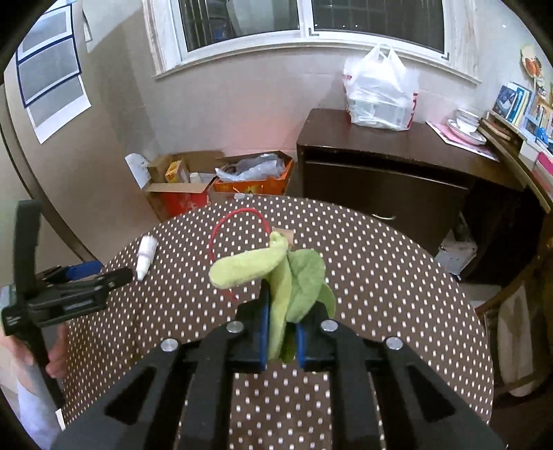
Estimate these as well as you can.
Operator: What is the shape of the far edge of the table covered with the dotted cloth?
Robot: The far edge of the table is curved.
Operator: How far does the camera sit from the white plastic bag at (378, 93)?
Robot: 21.1 in
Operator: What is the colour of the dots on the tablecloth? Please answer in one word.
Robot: White
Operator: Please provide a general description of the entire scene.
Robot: The photo shows an indoor room in which a table with a dotted cloth stands in front of a dark wooden cabinet, with a window above. A piece of green fabric, a thin red loop and a small white object are on or above the table, and black gripper parts are visible in the foreground. Cardboard boxes sit behind the table, and books and papers are visible on the right.
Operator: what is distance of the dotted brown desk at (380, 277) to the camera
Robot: 8.1 in
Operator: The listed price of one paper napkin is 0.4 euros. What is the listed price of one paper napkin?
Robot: 0.4 euros
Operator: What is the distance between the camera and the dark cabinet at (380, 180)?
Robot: 21.8 in
